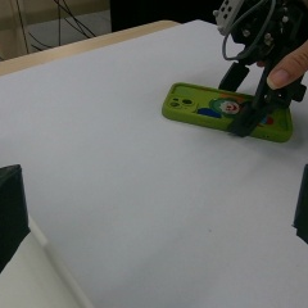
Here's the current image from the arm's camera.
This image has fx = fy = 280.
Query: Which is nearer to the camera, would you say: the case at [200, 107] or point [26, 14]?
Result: case at [200, 107]
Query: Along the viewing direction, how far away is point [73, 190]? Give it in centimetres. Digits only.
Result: 24.3
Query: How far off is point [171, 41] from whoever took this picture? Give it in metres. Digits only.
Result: 0.539
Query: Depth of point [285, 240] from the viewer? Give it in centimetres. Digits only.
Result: 22.5
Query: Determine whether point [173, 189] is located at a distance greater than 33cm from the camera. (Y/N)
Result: N.
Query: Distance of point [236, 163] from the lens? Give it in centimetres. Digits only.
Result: 29.1
